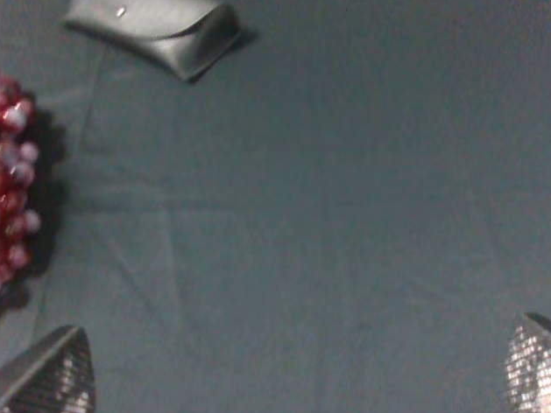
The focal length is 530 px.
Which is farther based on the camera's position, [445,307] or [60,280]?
[60,280]

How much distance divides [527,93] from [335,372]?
0.25 m

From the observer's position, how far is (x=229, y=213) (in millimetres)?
379

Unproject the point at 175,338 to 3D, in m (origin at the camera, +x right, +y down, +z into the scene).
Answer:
(-0.064, 0.085, 0.340)

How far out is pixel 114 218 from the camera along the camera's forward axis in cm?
39.2

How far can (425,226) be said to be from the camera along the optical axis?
352mm

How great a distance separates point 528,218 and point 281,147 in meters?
0.18

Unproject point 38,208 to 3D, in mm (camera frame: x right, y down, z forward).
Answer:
(-180, 2, 406)

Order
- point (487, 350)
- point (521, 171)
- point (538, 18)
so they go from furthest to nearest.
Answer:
point (538, 18)
point (521, 171)
point (487, 350)

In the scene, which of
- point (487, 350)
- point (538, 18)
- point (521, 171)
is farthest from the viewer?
point (538, 18)

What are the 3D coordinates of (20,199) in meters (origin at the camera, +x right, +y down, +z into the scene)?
(-0.180, -0.005, 0.376)

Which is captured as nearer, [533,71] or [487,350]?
[487,350]

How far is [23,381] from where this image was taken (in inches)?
3.49

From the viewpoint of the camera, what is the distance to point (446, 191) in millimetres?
363

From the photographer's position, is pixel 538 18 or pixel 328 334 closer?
pixel 328 334

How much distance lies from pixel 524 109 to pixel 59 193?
13.89 inches

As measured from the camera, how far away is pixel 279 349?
32.6cm

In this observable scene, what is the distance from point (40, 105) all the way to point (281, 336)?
294 mm

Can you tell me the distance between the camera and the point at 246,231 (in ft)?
1.21

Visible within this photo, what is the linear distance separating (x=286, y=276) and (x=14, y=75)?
321 mm

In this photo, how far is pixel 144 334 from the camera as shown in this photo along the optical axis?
0.34 m

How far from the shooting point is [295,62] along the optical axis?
0.44 m

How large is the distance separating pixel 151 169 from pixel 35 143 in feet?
0.35
